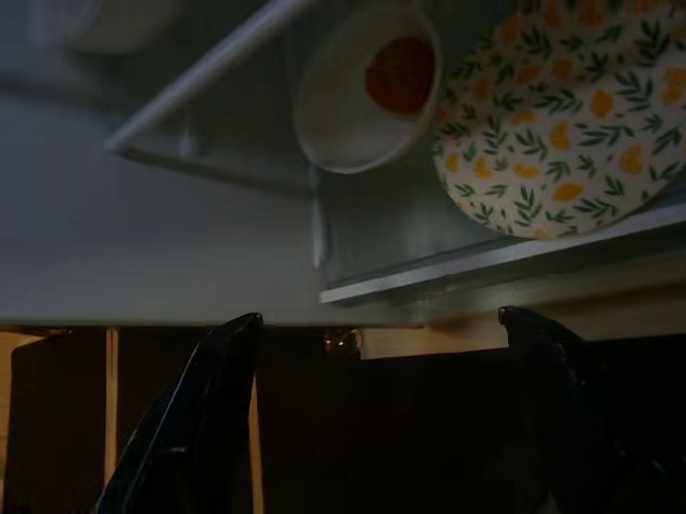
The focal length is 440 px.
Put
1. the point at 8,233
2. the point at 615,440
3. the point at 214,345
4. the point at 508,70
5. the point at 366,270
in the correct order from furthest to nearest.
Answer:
the point at 366,270
the point at 508,70
the point at 8,233
the point at 214,345
the point at 615,440

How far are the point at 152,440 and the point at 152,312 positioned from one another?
0.29 m

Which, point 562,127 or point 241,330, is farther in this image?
point 562,127

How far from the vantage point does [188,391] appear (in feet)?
0.26

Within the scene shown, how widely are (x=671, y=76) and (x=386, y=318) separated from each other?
39.4 cm

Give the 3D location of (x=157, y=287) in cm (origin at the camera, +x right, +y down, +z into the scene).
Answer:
(-14.5, 2.8, 33.8)

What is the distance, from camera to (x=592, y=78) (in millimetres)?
324

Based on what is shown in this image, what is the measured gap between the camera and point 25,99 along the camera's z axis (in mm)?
285

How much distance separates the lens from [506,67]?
36.7 centimetres

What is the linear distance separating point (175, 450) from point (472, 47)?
40.8 centimetres

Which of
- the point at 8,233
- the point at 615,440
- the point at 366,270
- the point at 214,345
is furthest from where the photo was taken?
the point at 366,270

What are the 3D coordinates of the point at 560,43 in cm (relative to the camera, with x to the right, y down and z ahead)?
(17.6, -16.8, 34.1)

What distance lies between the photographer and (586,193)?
1.040 ft

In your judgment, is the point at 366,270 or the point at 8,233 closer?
the point at 8,233

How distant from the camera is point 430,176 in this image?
416mm

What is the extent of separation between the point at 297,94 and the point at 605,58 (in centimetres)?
27.5

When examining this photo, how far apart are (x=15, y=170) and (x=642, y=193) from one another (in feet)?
1.37

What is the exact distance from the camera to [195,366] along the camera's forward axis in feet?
0.28

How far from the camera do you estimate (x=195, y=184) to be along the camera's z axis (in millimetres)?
381

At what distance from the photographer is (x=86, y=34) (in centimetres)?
25.7

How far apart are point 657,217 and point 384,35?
0.881 ft

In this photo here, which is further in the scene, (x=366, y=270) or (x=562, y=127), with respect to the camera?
(x=366, y=270)

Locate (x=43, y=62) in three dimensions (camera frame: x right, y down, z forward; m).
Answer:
(-0.206, -0.131, 0.296)
